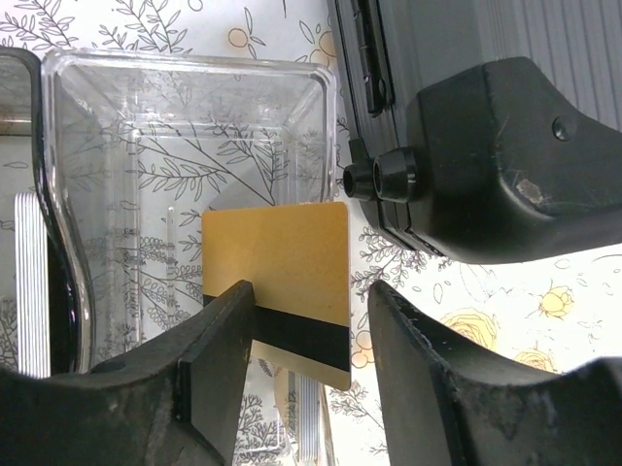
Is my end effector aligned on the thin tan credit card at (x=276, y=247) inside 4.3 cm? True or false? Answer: true
